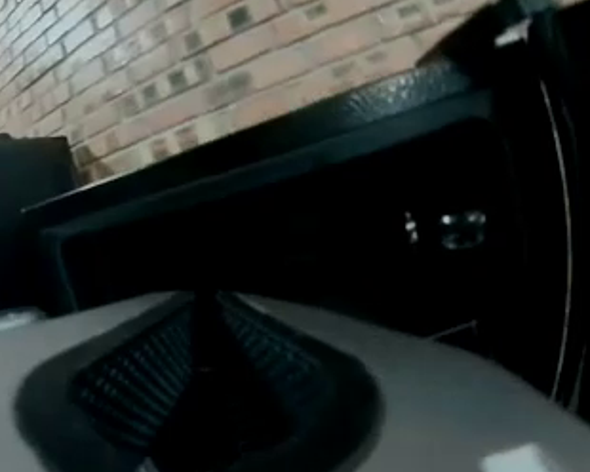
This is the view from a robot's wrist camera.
**Are the camera and the spot at x=263, y=27 separated by more than 87 cm?
Options: Yes | No**
No

**How far from the camera would you say the spot at x=80, y=18 is?
Options: 12.3 cm | 41.7 cm | 6.7 cm | 22.6 cm**
41.7 cm

**Need depth of the spot at x=77, y=23 from the camera.
Options: 42.2 cm | 20.9 cm**
42.2 cm

**What distance separates the spot at x=158, y=42 from the camera?
Options: 43.2 cm | 62.2 cm | 30.1 cm**
43.2 cm

**The spot at x=92, y=58 is less than 19 cm from camera, true?
Options: No | Yes**
No

**what's the real distance the spot at x=227, y=126 to the spot at x=158, y=42
Options: 22.9 cm | 14.8 cm | 9.5 cm**
22.9 cm

**More than 30 cm between the camera and the spot at x=145, y=40?
Options: No | Yes**
Yes

**the depth at the spot at x=227, y=126?
Options: 160.2 cm | 48.2 cm | 292.0 cm | 87.9 cm**
48.2 cm

